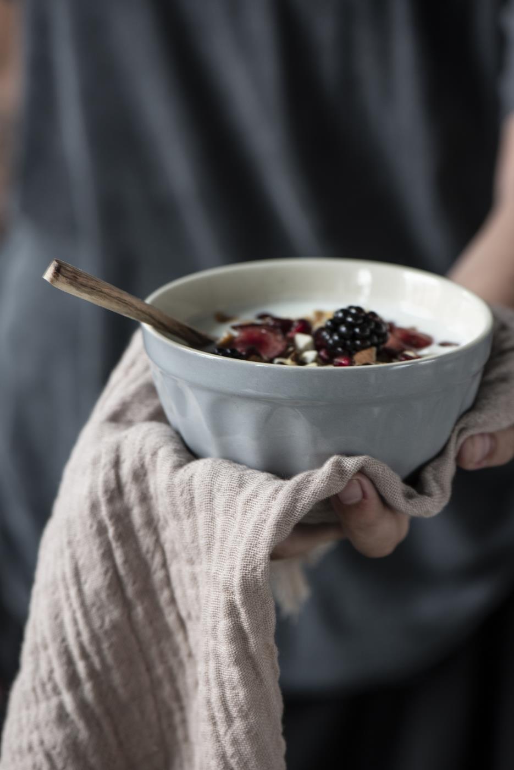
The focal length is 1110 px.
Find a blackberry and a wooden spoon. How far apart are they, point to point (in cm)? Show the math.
Blackberry: pixel (353, 331), depth ≈ 45.2 cm
Wooden spoon: pixel (120, 302), depth ≈ 43.8 cm
Offset in the image plane ≈ 9.4 cm
Depth offset = 45.2 - 43.8 = 1.4 cm
Distance = sqrt(offset in the image plane^2 + depth offset^2) = sqrt(9.4^2 + 1.4^2) = 9.5 cm
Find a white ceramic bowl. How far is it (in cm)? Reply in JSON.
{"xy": [319, 396], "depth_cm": 41.5}
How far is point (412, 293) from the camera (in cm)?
52.0
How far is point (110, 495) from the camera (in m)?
0.46
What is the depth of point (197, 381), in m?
0.43
